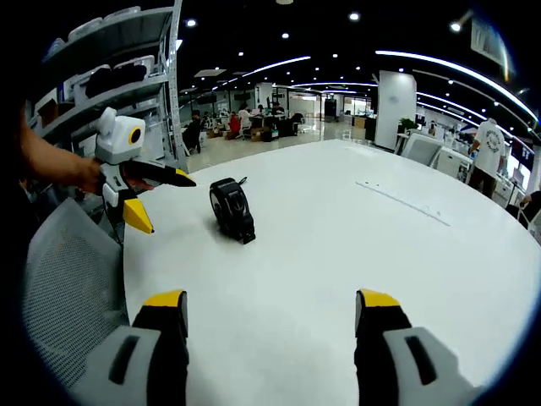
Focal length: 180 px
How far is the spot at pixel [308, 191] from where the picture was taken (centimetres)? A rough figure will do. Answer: 42
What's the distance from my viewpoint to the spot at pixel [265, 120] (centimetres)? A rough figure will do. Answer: 439
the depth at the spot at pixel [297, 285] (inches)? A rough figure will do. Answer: 8
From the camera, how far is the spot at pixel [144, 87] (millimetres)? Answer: 608
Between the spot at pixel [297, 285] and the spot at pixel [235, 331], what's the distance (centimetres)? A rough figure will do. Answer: 10
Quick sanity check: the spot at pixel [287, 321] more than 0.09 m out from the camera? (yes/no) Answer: yes
